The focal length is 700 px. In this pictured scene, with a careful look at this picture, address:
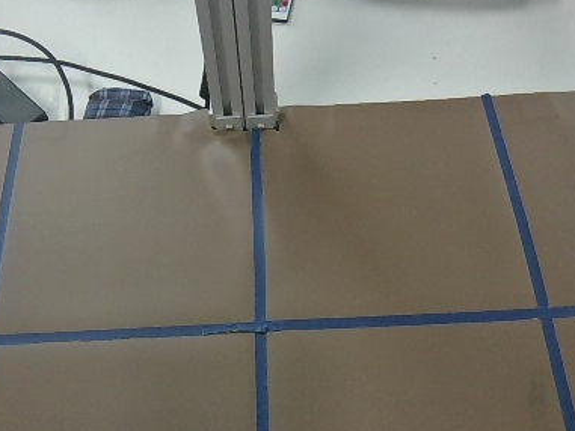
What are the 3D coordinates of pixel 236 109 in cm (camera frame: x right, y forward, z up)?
(-5.0, 67.7, 10.3)

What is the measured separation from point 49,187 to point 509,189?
44.3 cm

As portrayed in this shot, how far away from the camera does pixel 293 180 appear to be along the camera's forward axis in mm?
682

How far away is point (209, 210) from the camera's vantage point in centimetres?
66.6

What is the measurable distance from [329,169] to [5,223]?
317 mm

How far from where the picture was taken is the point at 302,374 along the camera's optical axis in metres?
0.585

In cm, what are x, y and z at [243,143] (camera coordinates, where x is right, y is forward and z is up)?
(-4.4, 70.3, 7.2)

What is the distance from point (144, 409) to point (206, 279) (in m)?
0.126

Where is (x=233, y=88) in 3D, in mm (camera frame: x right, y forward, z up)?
(-50, 651, 118)

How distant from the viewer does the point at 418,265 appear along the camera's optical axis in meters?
0.634

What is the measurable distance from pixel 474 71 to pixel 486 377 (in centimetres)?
39.9

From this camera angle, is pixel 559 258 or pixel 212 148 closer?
pixel 559 258

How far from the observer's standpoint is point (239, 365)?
0.589 meters

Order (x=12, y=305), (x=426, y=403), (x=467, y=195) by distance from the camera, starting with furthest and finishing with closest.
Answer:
(x=467, y=195) → (x=12, y=305) → (x=426, y=403)

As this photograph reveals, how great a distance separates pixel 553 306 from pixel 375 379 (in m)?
0.168

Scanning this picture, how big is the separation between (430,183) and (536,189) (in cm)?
9.7

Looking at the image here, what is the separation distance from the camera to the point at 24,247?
0.649m

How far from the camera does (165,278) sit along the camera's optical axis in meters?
0.630

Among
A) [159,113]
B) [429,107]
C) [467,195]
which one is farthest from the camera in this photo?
[159,113]

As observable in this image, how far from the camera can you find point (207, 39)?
0.595m

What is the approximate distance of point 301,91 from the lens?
0.827 meters

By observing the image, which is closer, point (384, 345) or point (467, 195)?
point (384, 345)

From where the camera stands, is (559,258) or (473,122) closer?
(559,258)
